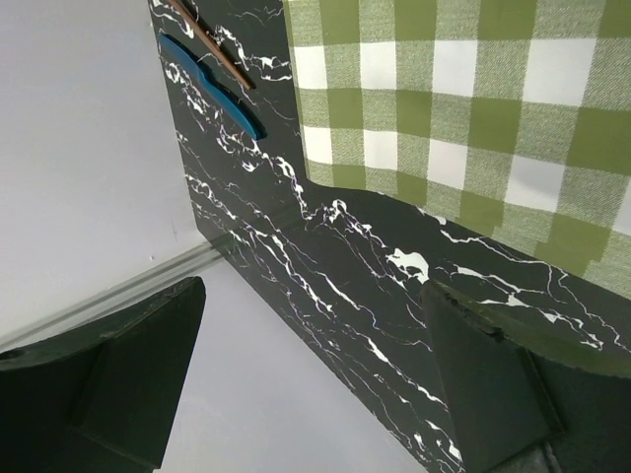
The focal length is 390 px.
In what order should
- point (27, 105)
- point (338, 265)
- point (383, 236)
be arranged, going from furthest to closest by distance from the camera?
point (27, 105)
point (338, 265)
point (383, 236)

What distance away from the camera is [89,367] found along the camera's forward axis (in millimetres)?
75

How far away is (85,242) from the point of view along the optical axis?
1.784ft

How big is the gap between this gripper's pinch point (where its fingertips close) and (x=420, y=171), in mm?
124

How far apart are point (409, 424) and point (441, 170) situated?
0.275 metres

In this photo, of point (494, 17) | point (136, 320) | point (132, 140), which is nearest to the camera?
point (136, 320)

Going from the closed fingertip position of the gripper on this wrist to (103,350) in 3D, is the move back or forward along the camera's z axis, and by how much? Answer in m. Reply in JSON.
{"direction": "back", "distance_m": 0.070}

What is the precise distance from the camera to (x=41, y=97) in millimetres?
424

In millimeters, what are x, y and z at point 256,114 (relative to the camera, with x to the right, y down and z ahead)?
(-56, -117, 359)

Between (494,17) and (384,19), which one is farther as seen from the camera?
(384,19)

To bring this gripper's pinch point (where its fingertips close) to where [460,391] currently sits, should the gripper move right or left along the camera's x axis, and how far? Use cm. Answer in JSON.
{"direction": "right", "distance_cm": 4.5}

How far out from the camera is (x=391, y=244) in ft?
0.945

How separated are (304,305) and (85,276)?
35.1cm

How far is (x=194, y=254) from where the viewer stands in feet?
2.214

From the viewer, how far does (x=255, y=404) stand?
1.639 ft

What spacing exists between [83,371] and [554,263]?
0.205 meters

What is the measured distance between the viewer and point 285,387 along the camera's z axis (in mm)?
515

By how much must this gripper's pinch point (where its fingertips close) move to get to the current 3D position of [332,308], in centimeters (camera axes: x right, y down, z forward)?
(1.9, 5.3, 25.6)

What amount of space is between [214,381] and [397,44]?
1.548ft

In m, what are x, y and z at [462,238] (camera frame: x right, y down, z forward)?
(0.089, -0.001, 0.234)

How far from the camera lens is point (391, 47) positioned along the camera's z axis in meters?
0.213

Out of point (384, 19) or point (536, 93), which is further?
point (384, 19)

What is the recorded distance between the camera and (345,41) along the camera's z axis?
235 mm

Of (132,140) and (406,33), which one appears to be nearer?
(406,33)

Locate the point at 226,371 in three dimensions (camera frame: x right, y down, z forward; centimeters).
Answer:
(-12.6, 18.3, 53.5)

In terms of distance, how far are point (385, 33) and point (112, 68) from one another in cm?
38.5
